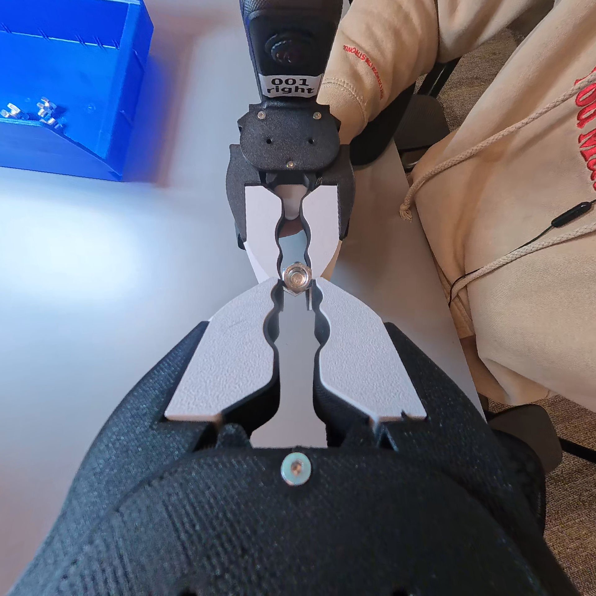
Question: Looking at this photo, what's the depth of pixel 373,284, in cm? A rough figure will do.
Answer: Approx. 31 centimeters.

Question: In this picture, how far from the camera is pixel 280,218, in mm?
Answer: Approx. 179 millimeters.

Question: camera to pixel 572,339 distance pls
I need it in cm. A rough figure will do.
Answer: Approx. 20 centimeters.

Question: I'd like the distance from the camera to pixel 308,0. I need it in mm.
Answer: Approx. 101 millimeters.

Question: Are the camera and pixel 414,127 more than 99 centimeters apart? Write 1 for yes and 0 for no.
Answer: 0

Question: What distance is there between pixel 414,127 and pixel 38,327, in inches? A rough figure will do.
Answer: Approx. 23 inches.

